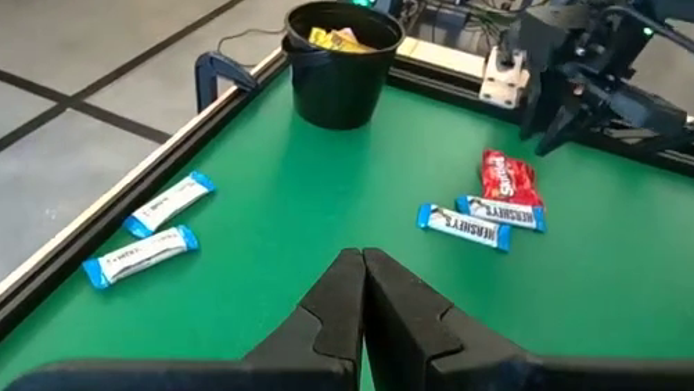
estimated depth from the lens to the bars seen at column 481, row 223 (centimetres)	48
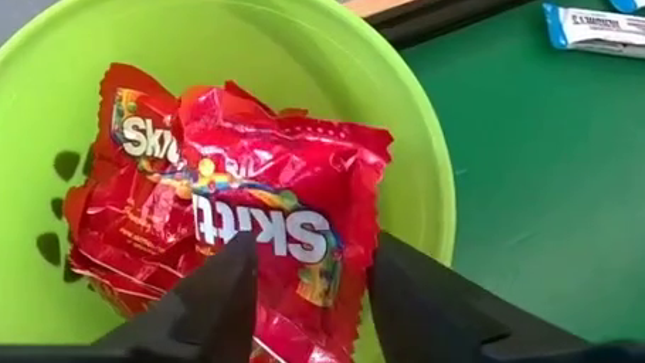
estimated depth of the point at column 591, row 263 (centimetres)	26
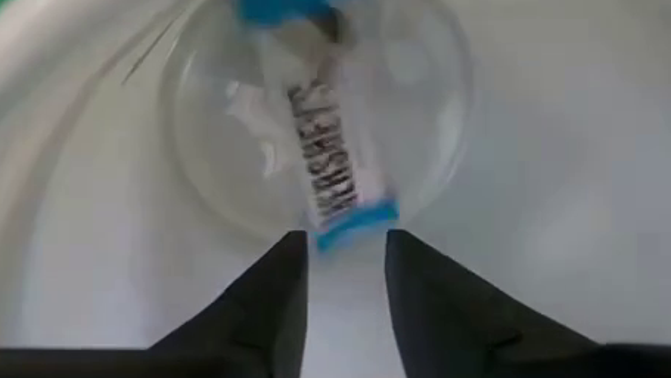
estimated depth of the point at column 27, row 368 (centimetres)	3
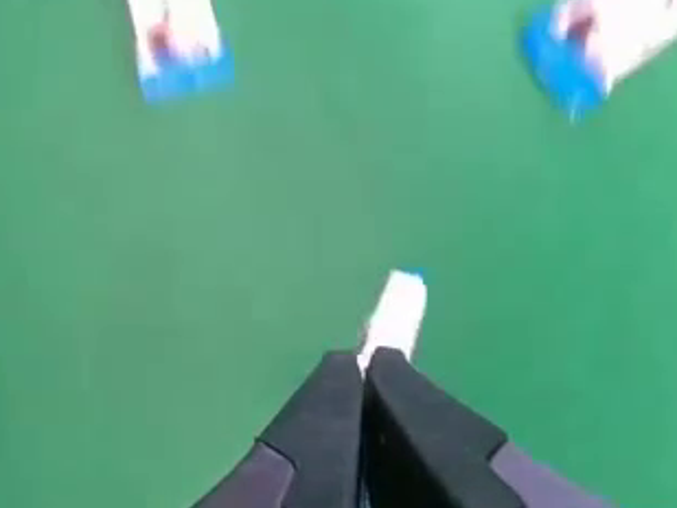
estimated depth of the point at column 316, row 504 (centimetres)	6
